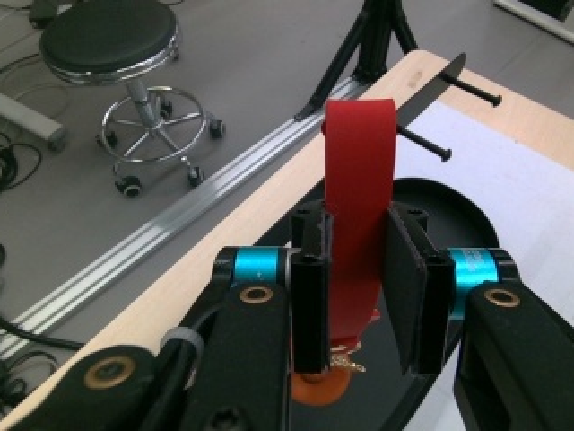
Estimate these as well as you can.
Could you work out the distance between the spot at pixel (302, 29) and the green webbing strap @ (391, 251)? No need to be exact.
No green webbing strap in view.
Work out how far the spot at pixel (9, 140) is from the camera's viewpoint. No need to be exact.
137 centimetres.
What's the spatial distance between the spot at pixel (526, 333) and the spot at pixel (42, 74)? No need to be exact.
188 centimetres.
